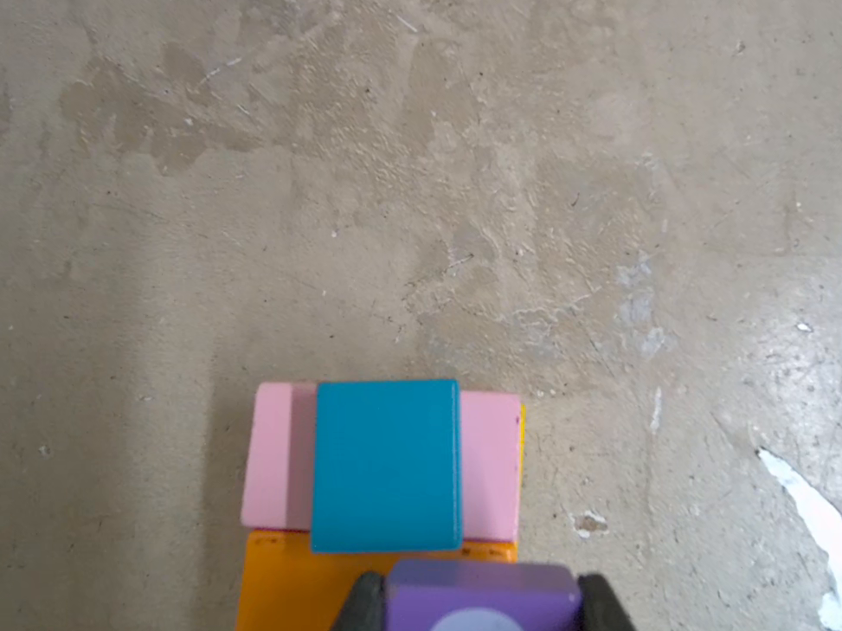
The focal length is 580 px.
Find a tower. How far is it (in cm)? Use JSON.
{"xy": [272, 460], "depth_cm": 12.9}
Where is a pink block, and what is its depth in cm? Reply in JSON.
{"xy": [489, 469], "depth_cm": 12.7}
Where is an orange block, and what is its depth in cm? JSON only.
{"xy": [280, 614], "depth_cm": 12.1}
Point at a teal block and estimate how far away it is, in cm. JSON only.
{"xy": [386, 465], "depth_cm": 11.3}
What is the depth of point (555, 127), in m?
0.196
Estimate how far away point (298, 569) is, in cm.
12.3
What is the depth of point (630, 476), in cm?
16.7
